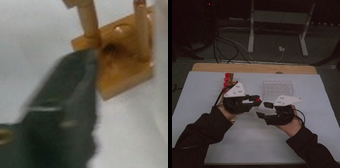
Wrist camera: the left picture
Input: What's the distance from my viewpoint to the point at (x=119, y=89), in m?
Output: Roughly 0.280 meters.
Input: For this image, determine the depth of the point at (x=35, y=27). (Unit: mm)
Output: Roughly 361 millimeters.
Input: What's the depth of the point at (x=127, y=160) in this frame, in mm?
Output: Roughly 248 millimeters.
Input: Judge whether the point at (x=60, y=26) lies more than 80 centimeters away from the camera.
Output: No.
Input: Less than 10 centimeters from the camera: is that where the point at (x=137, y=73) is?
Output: No.
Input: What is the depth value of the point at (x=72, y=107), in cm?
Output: Roughly 7.7 centimeters.
